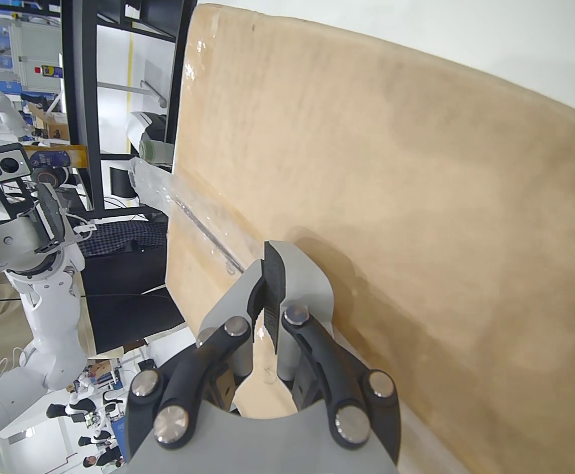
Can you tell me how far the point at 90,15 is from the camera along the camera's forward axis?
377mm

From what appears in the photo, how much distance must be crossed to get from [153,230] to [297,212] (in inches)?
50.48

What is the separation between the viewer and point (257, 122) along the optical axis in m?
0.125

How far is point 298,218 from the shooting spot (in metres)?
0.121

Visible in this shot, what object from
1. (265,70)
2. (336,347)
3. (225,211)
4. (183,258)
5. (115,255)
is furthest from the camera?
(115,255)

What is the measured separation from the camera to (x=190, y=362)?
6.6 cm

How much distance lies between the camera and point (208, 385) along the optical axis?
0.064 m

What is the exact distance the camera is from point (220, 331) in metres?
0.078

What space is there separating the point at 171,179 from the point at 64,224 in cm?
13.7

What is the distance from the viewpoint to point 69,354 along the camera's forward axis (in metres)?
0.412

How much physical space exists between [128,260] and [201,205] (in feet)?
2.394

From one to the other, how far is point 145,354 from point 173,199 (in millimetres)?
3217

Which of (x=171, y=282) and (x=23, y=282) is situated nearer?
(x=171, y=282)

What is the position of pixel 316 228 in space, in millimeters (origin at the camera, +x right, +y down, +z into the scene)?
(13, -2, 116)

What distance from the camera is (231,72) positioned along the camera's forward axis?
0.128m

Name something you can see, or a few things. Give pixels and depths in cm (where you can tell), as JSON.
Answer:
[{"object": "tape", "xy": [180, 197], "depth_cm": 18.1}, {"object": "box", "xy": [412, 182]}]

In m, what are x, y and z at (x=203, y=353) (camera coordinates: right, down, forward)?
(-0.025, 0.036, 0.070)

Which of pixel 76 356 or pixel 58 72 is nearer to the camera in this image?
pixel 76 356
